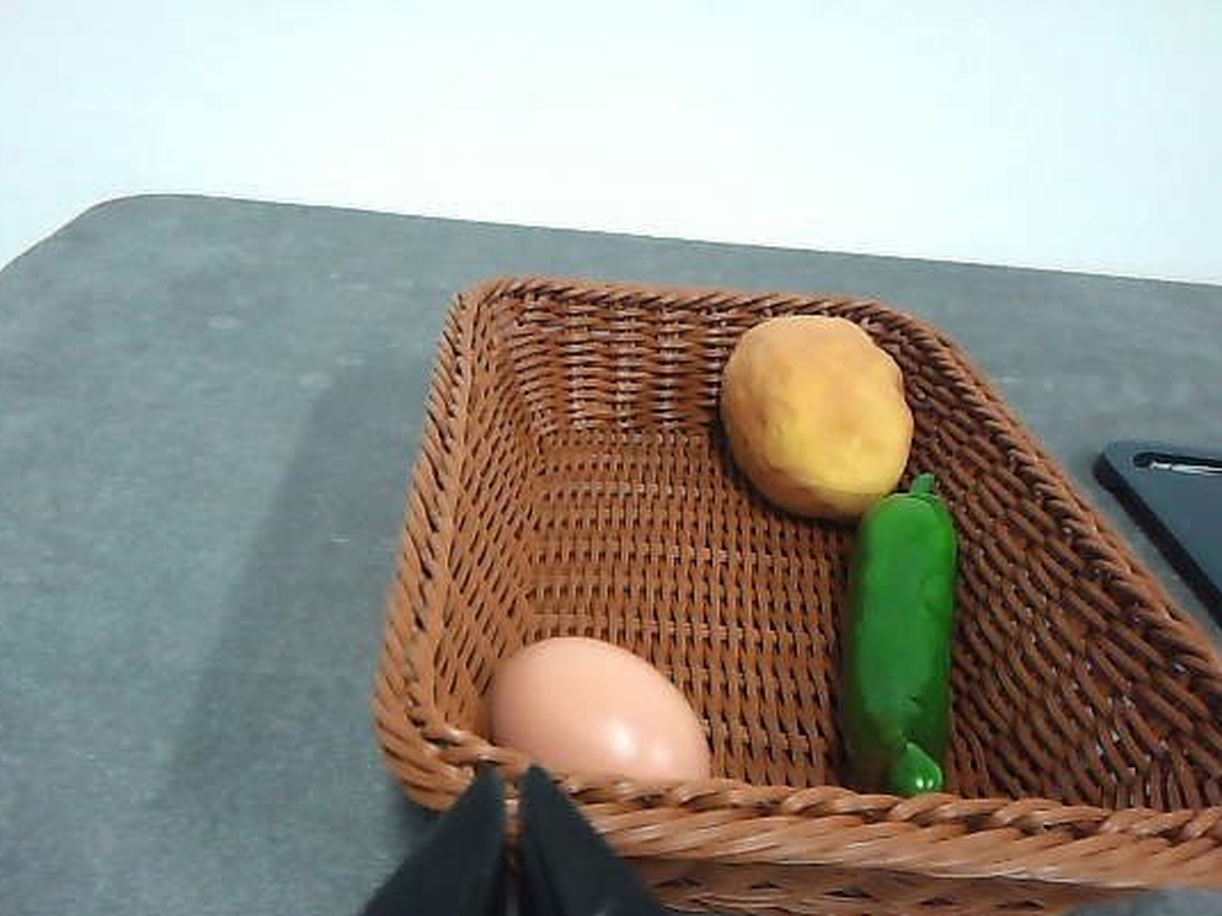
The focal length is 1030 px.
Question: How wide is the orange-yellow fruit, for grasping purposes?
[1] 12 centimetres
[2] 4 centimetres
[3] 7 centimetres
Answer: 3

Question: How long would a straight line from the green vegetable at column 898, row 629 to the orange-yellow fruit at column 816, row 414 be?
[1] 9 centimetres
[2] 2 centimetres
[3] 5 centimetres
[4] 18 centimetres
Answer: 1

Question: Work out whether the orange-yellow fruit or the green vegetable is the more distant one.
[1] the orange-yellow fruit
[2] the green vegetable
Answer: 1

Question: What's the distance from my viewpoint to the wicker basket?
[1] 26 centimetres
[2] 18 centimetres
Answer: 1

